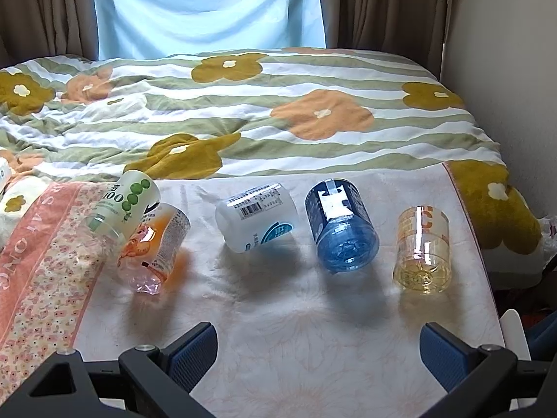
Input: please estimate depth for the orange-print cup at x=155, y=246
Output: Roughly 33.9 centimeters from the viewpoint.
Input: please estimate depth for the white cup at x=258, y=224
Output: Roughly 37.4 centimeters from the viewpoint.
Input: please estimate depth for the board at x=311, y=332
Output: Roughly 34.4 centimeters from the viewpoint.
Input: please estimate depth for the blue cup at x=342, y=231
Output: Roughly 36.0 centimeters from the viewpoint.
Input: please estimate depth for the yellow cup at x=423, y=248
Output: Roughly 34.9 centimeters from the viewpoint.
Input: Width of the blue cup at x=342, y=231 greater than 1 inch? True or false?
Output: True.
